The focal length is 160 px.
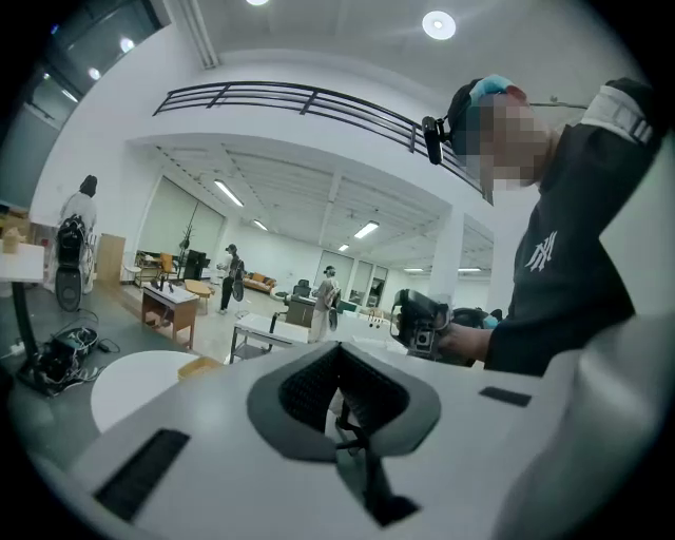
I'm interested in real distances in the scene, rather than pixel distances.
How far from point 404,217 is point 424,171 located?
1307 millimetres

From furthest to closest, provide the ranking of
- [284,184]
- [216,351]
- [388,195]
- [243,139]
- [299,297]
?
[299,297]
[284,184]
[388,195]
[216,351]
[243,139]

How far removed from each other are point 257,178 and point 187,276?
364.7 cm

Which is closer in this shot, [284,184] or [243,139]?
[243,139]

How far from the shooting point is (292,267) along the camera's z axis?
18.013 ft

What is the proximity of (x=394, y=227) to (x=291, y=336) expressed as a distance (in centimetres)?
299.9

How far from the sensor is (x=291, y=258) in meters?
5.488

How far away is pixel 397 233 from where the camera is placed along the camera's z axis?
3.629m

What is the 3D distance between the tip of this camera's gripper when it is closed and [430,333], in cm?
25.8

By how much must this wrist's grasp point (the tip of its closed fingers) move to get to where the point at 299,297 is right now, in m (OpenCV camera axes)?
(-0.864, 0.649, 3.466)

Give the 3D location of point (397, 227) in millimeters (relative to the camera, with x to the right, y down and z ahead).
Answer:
(1323, -876, 3299)

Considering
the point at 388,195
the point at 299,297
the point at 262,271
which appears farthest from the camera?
the point at 262,271

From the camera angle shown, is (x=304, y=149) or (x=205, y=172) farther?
(x=205, y=172)

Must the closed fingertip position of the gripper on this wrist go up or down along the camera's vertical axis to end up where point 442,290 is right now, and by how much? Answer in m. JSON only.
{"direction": "down", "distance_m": 0.199}

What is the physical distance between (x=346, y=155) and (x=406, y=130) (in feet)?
4.049

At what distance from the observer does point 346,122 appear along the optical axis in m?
1.637

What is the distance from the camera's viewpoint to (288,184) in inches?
106.19

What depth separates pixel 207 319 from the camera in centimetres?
242.1

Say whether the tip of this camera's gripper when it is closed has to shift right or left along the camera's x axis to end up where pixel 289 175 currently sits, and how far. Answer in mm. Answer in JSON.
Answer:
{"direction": "left", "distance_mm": 787}

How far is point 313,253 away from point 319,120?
14.462ft

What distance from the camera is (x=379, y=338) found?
3.936m

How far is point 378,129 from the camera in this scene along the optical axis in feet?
5.534

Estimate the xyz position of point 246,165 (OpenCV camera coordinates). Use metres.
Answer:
(-1.536, -1.752, 2.242)

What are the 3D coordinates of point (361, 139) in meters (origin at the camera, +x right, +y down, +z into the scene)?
(0.269, -1.382, 1.446)

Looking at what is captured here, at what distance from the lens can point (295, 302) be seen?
3.563 metres

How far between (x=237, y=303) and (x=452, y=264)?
15.493 feet

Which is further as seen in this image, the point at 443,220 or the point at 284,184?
the point at 284,184
